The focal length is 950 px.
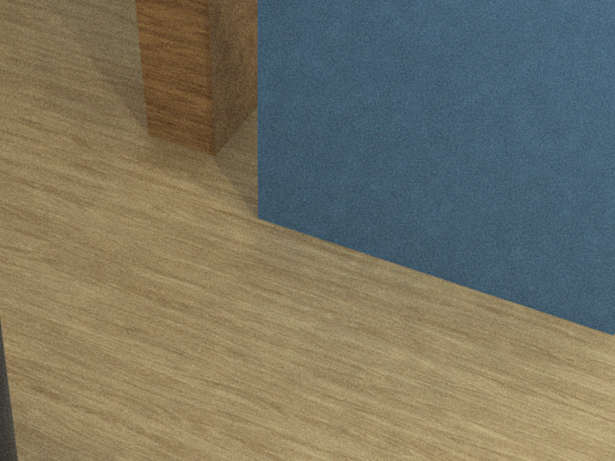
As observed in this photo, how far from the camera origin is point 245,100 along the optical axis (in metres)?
2.439

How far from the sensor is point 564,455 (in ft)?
5.761

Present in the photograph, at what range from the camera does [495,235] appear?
1.938 m

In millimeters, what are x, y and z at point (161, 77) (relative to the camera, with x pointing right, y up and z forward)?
(-347, 364, 2275)

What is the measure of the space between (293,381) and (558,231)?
0.602 m

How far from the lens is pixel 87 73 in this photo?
8.586 ft

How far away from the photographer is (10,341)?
191.8cm

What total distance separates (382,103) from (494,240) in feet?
1.221

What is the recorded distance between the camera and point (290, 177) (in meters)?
2.080

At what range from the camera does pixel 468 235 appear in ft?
6.461

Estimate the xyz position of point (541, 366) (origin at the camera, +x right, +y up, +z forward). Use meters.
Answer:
(0.474, -0.276, 1.912)

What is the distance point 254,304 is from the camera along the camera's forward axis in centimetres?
201.3

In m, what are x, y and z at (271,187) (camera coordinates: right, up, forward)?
(-0.080, 0.097, 2.122)

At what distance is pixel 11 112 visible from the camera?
2.474 metres
